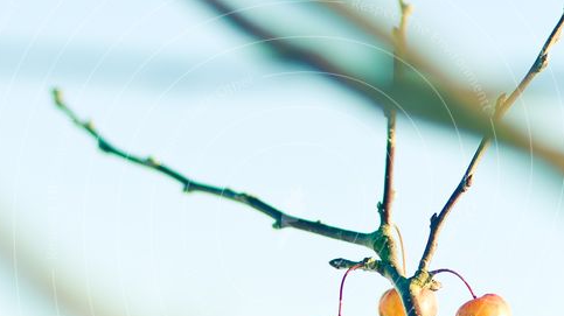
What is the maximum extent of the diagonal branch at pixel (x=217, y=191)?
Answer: around 3 inches
